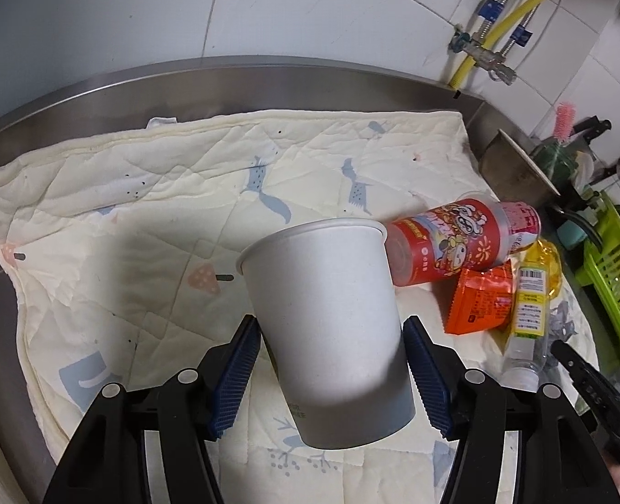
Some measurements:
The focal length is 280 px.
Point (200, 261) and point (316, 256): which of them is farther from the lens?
Point (200, 261).

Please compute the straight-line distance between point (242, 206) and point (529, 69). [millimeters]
685 millimeters.

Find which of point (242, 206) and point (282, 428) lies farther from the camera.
Point (242, 206).

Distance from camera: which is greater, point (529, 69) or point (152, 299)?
Point (529, 69).

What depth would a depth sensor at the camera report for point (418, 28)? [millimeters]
261 millimeters.

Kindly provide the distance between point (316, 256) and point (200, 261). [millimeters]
136 millimeters.

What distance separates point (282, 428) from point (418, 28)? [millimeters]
448 millimeters.

